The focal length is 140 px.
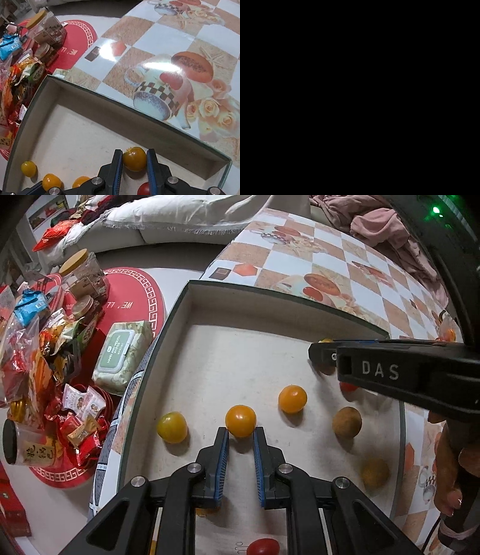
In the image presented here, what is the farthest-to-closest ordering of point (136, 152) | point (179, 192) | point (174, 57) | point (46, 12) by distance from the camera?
point (46, 12) > point (174, 57) > point (136, 152) > point (179, 192)

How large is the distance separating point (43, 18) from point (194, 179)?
664 mm

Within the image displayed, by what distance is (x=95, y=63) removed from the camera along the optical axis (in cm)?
18.9

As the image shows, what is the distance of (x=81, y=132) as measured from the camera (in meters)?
0.150

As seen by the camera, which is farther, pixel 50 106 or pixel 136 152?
pixel 50 106

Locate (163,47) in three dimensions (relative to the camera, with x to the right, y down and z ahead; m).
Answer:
(0.055, -0.066, 0.169)

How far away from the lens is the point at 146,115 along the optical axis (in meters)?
0.107

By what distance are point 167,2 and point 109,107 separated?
0.230m

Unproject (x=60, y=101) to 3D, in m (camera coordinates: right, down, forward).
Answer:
(-0.080, 0.003, 0.178)

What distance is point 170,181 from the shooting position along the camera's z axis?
67 millimetres

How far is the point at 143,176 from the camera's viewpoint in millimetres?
114

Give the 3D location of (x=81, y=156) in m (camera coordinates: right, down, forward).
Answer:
(-0.042, 0.062, 0.138)

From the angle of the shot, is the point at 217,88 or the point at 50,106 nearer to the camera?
the point at 217,88

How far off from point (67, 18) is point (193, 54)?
1.739m

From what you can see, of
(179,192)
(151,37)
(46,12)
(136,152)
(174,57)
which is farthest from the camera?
(46,12)

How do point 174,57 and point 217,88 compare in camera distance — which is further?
point 174,57

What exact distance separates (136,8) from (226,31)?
0.163 metres

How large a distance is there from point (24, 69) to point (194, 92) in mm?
551

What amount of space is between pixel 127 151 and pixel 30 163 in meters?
0.132

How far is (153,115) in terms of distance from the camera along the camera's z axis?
13.7 cm

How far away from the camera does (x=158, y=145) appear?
122 mm

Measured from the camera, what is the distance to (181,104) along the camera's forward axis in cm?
13.3

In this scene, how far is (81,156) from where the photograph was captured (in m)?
0.139
